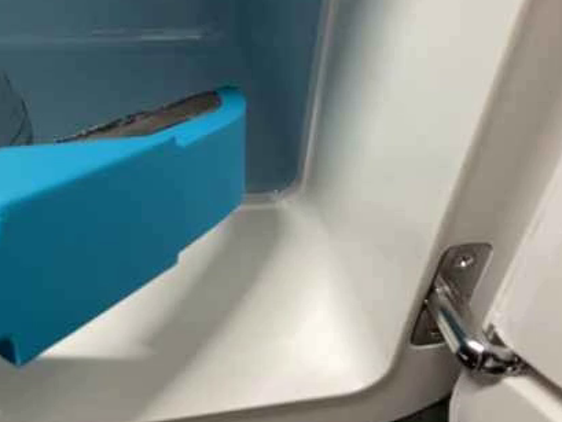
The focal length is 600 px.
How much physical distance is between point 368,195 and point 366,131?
0.67 inches

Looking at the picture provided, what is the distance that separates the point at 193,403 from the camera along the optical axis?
15.5cm

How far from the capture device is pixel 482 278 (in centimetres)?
13.6

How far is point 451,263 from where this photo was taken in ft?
0.449

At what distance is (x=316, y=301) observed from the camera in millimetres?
182

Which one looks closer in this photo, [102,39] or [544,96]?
[544,96]

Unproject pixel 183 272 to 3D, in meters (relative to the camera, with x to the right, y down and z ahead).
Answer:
(-0.031, 0.019, 0.188)

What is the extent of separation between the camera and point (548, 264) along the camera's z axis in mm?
119

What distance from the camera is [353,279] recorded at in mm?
172

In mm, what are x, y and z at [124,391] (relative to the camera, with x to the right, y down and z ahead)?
(-40, 46, 156)

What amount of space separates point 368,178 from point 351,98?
23 millimetres

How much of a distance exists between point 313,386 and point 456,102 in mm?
84

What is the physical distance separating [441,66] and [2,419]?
5.13 inches

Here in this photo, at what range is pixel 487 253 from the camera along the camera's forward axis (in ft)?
0.439

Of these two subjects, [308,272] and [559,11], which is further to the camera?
[308,272]

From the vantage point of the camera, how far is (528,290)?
0.125m

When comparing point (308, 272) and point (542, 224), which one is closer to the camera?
point (542, 224)

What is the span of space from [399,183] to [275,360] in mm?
61

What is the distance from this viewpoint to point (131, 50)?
295 mm

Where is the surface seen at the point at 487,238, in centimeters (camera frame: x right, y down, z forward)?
(4.4, 0.6, 13.2)

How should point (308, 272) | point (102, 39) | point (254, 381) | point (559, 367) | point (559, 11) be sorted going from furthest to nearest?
point (102, 39) > point (308, 272) > point (254, 381) > point (559, 367) > point (559, 11)

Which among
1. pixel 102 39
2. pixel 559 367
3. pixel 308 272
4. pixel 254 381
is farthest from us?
pixel 102 39

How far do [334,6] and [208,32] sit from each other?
0.152 m
